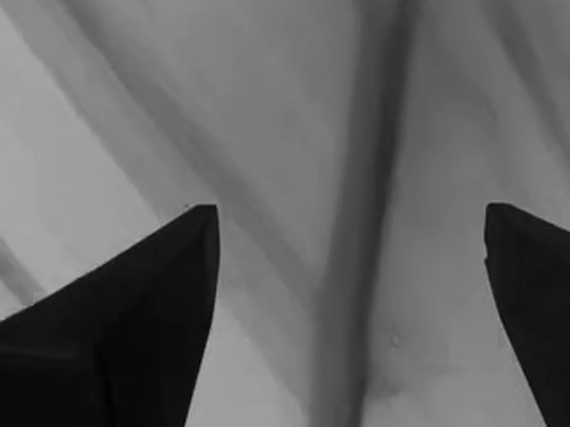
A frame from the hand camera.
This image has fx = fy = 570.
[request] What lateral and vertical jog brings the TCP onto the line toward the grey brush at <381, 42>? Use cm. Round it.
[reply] 1 right; 3 up
